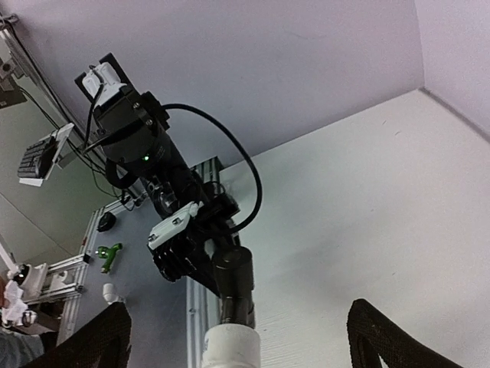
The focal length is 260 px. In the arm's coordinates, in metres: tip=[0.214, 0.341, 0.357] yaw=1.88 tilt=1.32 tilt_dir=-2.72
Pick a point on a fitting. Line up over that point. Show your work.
Fitting: at (230, 349)
Spot straight below the gripper: below the picture
Error right in the picture: about -0.030 m
Error up in the picture: about 0.000 m
Picture right, in the arm's axes = (cos(yaw), sin(yaw)) = (cos(1.88), sin(1.88)) = (-0.304, 0.953)
Picture up, in the arm's axes = (-sin(yaw), cos(yaw)) = (-0.953, -0.304)
Move = error right * picture right + error up * picture up = -0.030 * (-0.304, 0.953) + 0.000 * (-0.953, -0.304) = (0.009, -0.029) m
New position = tip + move = (0.214, 0.341) + (0.009, -0.029) = (0.223, 0.312) m
Length of the move = sqrt(0.009^2 + (-0.029)^2) = 0.030 m
Already lined up (within 0.02 m)? 0.030 >= 0.02, so no
